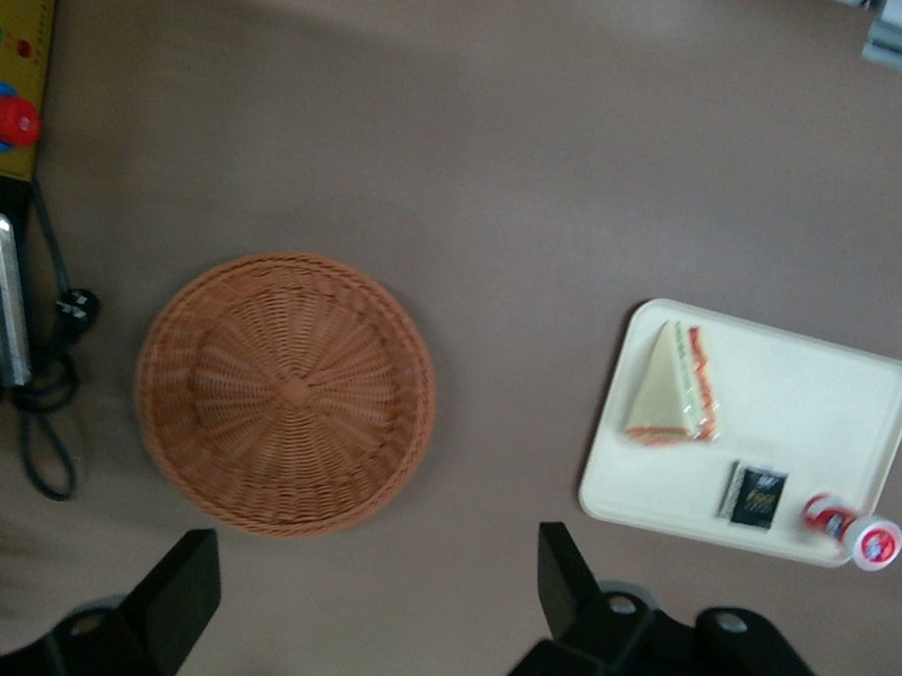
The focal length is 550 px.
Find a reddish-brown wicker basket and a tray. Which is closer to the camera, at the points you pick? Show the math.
Reddish-brown wicker basket: pixel (286, 383), depth ≈ 58.9 cm
Tray: pixel (809, 411), depth ≈ 65.5 cm
Compare the depths: 58.9 < 65.5
Closer: reddish-brown wicker basket
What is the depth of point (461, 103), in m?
0.571
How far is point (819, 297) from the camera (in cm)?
63.5
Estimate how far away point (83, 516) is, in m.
0.605
